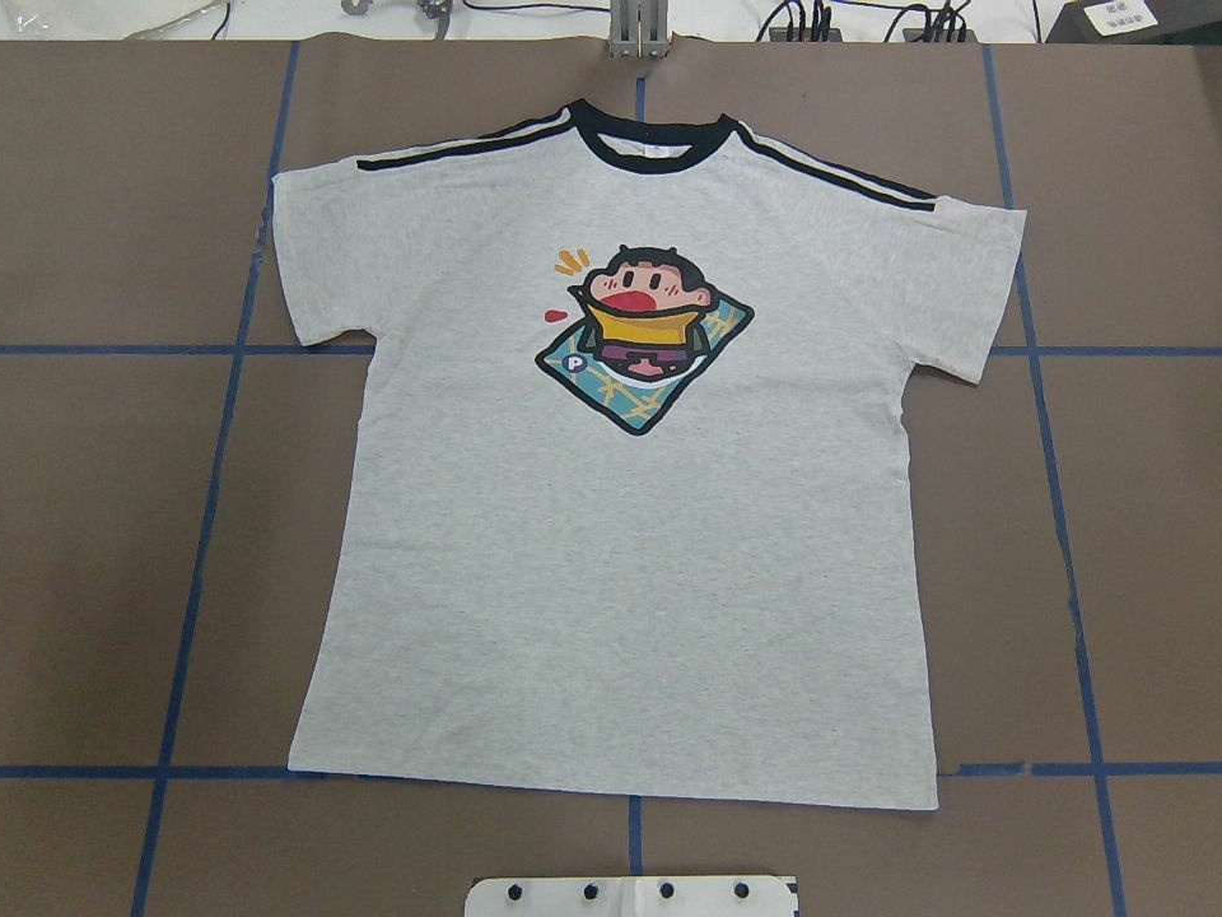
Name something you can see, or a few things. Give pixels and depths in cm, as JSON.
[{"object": "aluminium frame post", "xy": [639, 28], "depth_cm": 99.3}]
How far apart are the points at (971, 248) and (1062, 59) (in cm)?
29.5
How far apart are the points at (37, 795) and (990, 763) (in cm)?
80.3
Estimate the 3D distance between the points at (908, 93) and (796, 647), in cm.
65.1
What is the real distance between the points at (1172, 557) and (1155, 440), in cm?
11.7
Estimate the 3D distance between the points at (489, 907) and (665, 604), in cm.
28.3
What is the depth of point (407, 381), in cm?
88.1
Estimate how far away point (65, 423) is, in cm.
86.1
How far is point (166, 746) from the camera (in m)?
0.761
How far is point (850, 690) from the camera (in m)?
0.783
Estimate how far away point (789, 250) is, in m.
0.934
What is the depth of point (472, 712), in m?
0.769
